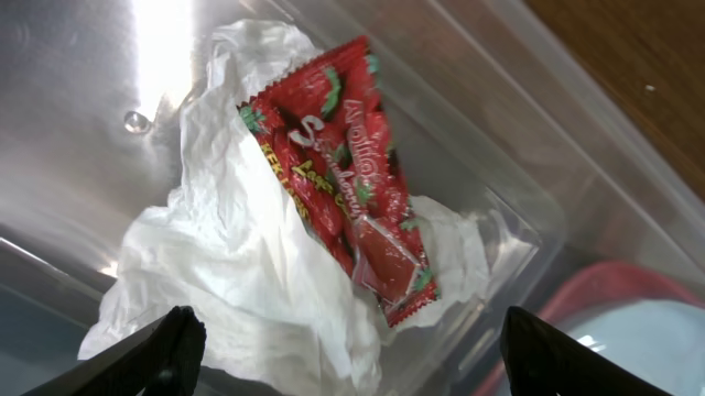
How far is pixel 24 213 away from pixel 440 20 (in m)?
0.214

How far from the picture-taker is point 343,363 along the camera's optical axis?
0.529 feet

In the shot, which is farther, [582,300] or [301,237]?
[582,300]

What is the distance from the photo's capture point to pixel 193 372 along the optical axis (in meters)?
0.091

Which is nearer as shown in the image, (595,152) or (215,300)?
(215,300)

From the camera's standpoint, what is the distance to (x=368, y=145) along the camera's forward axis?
0.136 m

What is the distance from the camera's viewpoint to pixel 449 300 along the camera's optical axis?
0.191m

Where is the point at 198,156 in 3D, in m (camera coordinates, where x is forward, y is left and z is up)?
(0.140, 0.061, 0.017)

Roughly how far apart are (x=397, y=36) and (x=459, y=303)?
0.484ft

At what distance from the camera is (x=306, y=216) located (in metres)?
0.134

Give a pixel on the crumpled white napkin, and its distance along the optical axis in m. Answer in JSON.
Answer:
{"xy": [243, 287], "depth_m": 0.150}

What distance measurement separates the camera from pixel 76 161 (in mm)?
161

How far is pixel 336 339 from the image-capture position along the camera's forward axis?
0.155 m

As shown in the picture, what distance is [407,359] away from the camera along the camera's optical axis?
0.677 ft

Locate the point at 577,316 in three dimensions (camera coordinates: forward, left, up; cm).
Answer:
(22.0, -14.0, -7.3)

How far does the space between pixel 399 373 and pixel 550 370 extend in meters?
0.151

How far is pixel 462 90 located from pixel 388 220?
80 mm

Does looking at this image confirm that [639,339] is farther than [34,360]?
Yes

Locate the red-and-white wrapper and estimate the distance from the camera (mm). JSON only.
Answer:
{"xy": [353, 198], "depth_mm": 143}
